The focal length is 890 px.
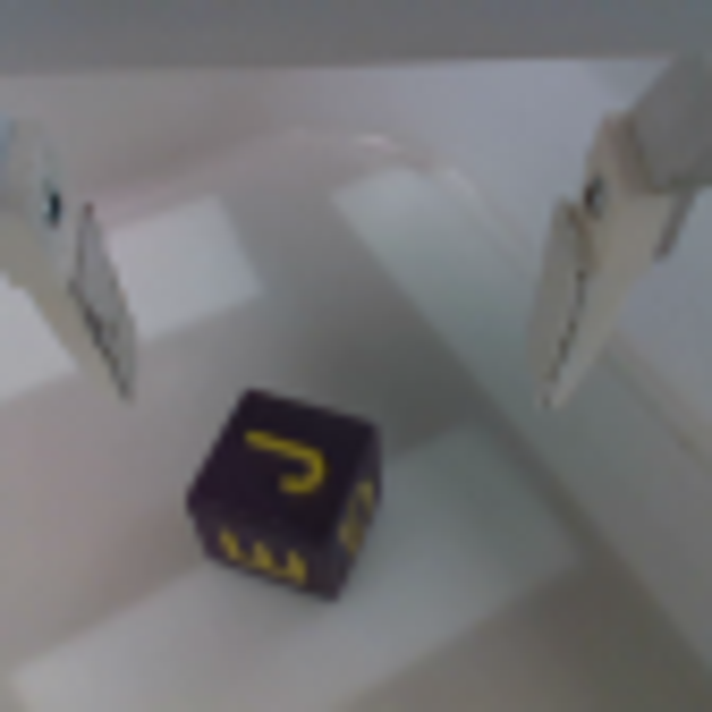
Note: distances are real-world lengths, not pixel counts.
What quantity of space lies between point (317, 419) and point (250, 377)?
0.179 ft

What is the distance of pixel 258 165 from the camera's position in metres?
0.311

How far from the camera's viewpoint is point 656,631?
0.216 m

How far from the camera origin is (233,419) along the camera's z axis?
8.24 inches

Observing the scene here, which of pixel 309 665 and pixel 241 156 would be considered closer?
pixel 309 665

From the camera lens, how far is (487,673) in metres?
0.208

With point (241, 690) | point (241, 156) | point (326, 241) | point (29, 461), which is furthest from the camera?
point (241, 156)

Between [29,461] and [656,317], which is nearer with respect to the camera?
[29,461]

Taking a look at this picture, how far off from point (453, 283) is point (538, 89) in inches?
4.11

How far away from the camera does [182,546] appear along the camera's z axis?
226 millimetres

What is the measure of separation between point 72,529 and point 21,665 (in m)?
0.034

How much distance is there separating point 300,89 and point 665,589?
210 millimetres

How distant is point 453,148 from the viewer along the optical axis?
0.318m

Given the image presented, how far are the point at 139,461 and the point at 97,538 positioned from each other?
0.023 meters

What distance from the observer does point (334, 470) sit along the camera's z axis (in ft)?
0.658

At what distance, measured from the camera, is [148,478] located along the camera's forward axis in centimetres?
23.7

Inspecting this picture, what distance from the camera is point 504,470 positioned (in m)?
0.241

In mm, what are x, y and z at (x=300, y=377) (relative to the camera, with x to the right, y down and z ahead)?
(-19, 6, 258)

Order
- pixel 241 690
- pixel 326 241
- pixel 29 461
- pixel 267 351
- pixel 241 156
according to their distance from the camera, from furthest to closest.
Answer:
pixel 241 156 → pixel 326 241 → pixel 267 351 → pixel 29 461 → pixel 241 690

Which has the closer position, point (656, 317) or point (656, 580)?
point (656, 580)

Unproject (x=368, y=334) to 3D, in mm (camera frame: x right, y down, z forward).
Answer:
(1, -7, 268)

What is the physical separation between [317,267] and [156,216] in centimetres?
5.8

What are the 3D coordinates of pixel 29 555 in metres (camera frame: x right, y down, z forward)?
(-0.083, 0.049, 0.224)
